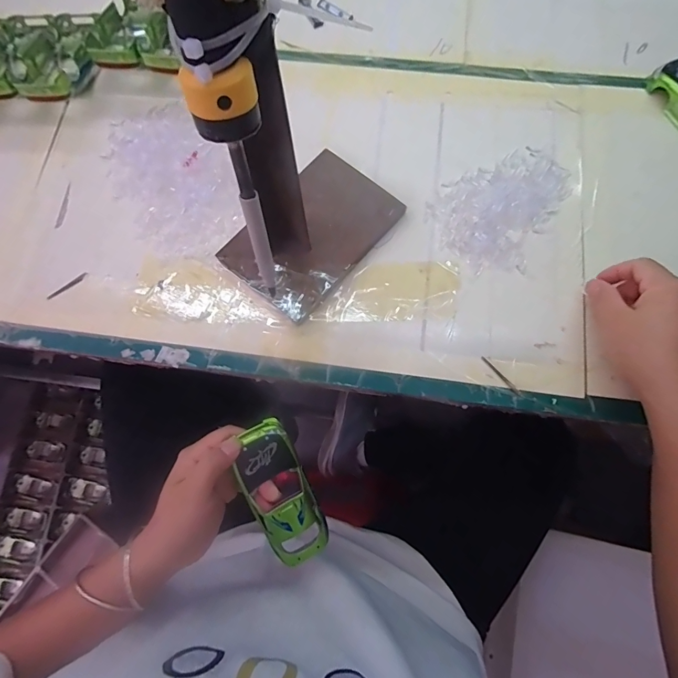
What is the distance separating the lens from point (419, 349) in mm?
339

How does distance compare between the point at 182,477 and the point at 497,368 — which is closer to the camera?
the point at 182,477

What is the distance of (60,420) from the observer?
1.07m

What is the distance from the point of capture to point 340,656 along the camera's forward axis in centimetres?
28.4

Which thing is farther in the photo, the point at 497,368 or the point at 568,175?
the point at 568,175

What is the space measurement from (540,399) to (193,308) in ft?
1.00

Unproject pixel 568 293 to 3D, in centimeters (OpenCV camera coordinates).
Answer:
(20.0, -4.0, 34.7)

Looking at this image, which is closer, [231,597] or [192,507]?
[192,507]

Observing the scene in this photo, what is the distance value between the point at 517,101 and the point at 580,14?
0.455ft

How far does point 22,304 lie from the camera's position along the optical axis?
358 millimetres

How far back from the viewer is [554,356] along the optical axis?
335 millimetres

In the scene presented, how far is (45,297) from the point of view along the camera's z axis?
0.36m

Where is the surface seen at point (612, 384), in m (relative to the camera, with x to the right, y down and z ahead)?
(0.224, 0.038, 0.325)

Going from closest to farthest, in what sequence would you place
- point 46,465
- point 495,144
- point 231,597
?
point 231,597
point 495,144
point 46,465

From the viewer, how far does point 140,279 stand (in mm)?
361

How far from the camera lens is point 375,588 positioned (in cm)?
39.4

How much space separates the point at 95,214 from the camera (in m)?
0.38

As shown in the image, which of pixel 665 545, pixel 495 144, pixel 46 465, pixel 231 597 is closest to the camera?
pixel 665 545

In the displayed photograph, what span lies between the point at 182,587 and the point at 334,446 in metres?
0.48

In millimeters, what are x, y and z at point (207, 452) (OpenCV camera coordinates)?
(-102, 88, 306)

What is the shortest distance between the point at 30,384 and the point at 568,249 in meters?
1.31

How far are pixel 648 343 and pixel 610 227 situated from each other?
0.14 m

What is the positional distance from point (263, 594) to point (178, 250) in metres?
0.32
